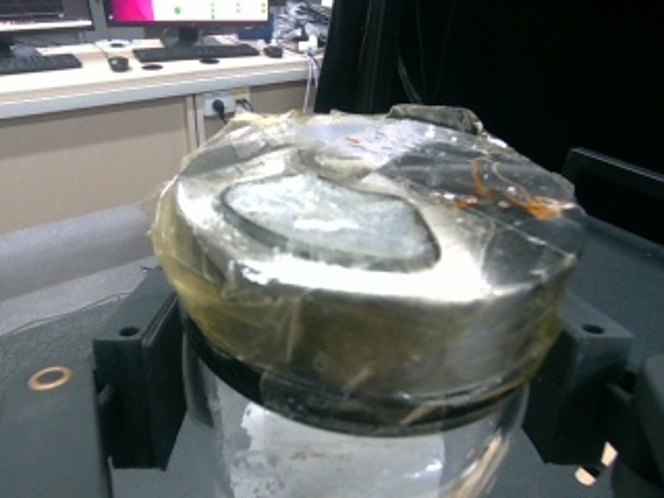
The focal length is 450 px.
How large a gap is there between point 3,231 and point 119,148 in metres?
0.42

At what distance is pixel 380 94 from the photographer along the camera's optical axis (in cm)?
120.5

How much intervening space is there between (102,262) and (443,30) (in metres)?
1.49

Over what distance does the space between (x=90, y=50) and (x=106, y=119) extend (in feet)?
1.46

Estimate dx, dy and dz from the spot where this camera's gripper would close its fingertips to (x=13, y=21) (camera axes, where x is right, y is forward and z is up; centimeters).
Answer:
(-102.9, 126.6, 74.1)

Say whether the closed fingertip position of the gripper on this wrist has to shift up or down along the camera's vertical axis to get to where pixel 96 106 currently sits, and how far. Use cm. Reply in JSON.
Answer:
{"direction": "up", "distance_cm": 41.5}

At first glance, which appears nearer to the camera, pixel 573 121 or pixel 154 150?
pixel 573 121

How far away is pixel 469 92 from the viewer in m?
1.12

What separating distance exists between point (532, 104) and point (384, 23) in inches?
15.44

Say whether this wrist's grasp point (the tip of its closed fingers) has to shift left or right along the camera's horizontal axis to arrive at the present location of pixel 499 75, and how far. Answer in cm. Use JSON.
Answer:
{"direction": "right", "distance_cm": 37.9}

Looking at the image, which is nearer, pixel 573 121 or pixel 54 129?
pixel 573 121

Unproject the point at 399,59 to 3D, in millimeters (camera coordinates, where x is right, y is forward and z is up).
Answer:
(174, 1185, 494)

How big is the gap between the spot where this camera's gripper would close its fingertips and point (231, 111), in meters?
1.59

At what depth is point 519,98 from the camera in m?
1.03

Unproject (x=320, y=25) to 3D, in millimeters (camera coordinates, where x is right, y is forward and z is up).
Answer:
(-50, 1873, 929)

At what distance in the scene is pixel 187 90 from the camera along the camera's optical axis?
4.701ft

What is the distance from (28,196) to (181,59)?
70.4cm

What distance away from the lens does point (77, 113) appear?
4.046ft

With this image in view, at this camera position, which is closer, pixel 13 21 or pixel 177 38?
pixel 13 21

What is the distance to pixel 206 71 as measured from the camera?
1.49 m

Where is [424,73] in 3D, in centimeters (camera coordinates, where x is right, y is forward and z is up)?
(23.9, 119.4, 45.8)

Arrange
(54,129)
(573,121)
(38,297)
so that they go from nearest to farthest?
(573,121), (54,129), (38,297)

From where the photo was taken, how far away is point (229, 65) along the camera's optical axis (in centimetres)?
155.7

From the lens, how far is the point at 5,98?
3.675 ft

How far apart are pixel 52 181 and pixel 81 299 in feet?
1.61

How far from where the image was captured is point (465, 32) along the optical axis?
107.1 centimetres

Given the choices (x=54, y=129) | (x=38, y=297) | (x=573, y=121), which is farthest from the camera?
(x=38, y=297)
